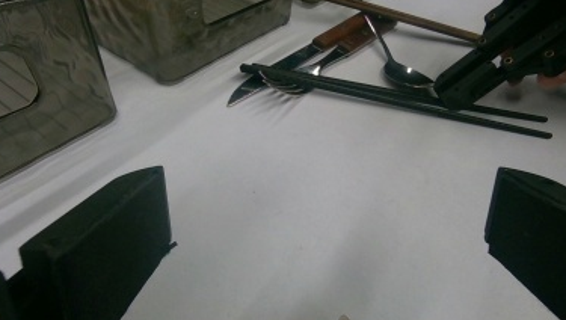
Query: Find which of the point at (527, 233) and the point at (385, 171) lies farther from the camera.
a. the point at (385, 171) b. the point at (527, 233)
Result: a.
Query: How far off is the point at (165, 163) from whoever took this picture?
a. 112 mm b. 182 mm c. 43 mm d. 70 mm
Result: b.
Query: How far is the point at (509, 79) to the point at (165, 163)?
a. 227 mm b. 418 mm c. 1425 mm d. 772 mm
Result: a.
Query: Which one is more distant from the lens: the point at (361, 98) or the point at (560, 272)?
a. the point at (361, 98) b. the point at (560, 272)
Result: a.
